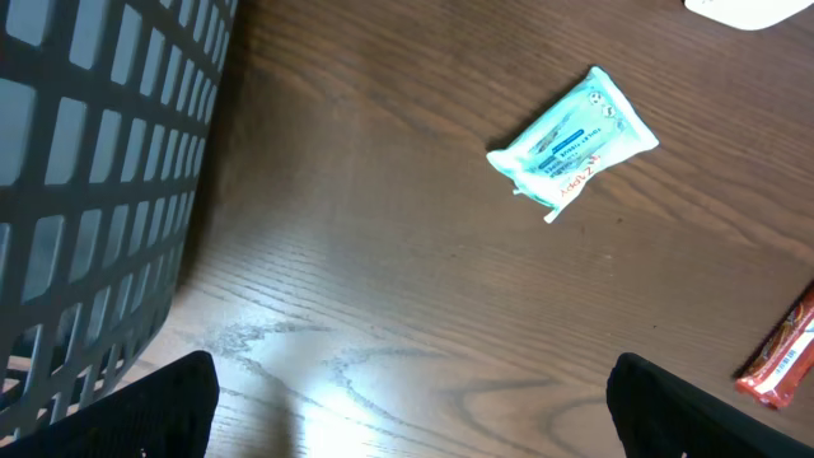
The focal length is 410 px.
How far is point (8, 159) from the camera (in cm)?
10.3
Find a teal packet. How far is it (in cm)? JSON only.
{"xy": [589, 134], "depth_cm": 34.1}
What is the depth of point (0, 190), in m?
0.102
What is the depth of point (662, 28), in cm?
37.7
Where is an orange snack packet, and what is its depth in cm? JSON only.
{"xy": [776, 373], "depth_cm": 44.1}
